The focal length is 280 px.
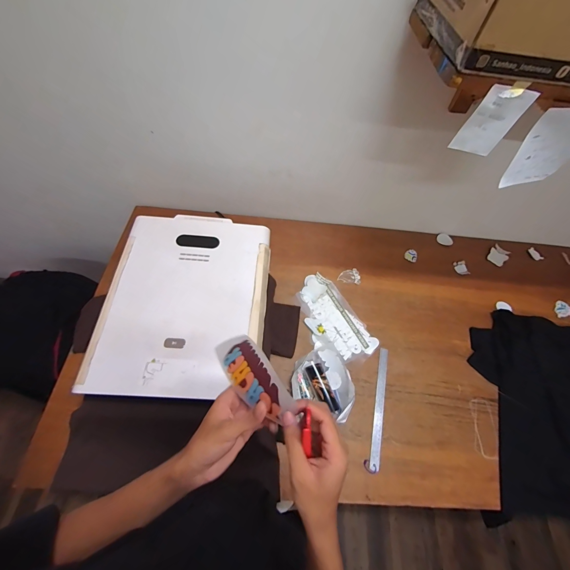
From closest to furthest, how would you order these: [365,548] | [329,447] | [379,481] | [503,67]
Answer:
1. [329,447]
2. [503,67]
3. [379,481]
4. [365,548]

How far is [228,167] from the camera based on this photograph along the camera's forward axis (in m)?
0.98

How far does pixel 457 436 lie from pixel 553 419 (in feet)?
1.08

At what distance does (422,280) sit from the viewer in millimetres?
1020

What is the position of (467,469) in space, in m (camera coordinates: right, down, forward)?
(0.488, 0.493, 0.741)

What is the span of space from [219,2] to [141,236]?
22.56 inches

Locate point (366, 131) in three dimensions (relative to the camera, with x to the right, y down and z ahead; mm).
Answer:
(261, -493, 888)

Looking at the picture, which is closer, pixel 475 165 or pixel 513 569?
pixel 475 165

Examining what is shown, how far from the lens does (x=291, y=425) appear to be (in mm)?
318

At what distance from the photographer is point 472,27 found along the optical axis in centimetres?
37.6

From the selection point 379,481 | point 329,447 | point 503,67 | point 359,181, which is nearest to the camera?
point 329,447

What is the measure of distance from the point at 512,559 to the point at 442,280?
144.9cm

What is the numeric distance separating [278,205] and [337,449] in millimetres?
931

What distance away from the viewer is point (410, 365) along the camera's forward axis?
34.17 inches

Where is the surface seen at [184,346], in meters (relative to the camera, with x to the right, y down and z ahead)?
(-0.241, 0.148, 0.664)

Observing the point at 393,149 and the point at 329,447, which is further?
the point at 393,149

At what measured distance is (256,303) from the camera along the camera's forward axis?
2.409 ft

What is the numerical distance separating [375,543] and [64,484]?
1.37 metres

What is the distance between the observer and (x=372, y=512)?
135.4 centimetres

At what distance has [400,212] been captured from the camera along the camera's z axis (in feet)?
3.53

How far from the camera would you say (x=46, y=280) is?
1234 millimetres

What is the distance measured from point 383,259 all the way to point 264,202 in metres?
0.51

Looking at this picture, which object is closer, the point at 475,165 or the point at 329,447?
the point at 329,447
